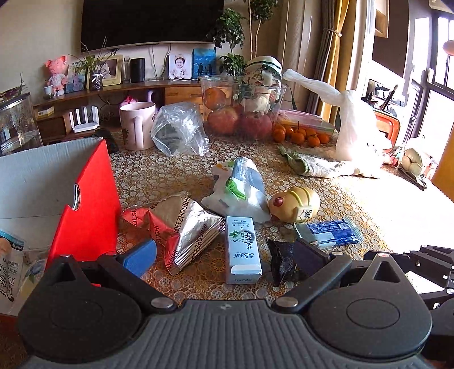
- Is the pale blue box at (243, 250) wider than 0.059 m in width? Format: JSON
- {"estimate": false}
- In the picture, would the pale blue box at (243, 250) be moved right or left to get to the red box at (85, 204)? Format: JSON
- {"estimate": "left"}
